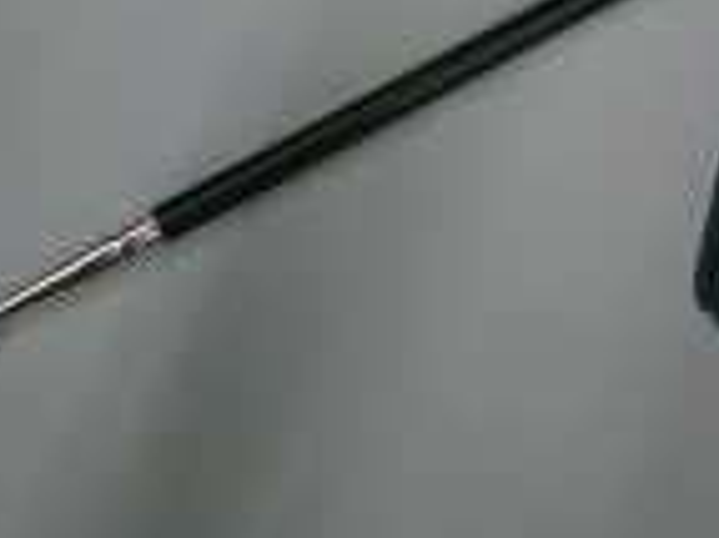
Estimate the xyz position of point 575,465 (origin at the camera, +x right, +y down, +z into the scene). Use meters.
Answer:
(0.031, 0.029, 0.179)

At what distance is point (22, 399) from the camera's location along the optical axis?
6.50 inches

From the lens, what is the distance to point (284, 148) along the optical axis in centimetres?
16.9

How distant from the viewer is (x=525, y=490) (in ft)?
0.582

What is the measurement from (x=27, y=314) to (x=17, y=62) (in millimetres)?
39

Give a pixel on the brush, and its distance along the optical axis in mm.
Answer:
[334, 133], 170 mm

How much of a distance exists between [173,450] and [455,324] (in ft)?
0.155

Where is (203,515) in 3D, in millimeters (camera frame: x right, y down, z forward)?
(-24, 37, 170)

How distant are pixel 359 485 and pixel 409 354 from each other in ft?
0.070

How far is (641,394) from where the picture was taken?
0.180 metres

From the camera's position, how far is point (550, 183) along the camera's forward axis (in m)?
0.177

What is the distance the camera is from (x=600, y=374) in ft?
0.587

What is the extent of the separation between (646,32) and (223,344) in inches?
3.22

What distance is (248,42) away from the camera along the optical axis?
16.9 cm

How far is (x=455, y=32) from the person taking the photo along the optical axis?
0.571 ft
